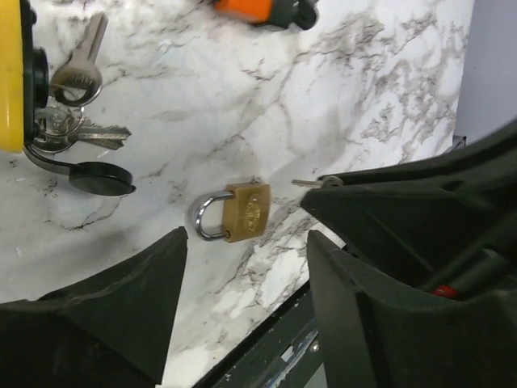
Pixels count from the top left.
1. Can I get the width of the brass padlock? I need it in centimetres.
about 3.6 cm
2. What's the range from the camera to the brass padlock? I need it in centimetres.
about 20.1 cm
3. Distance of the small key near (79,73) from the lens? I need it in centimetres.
about 12.3 cm
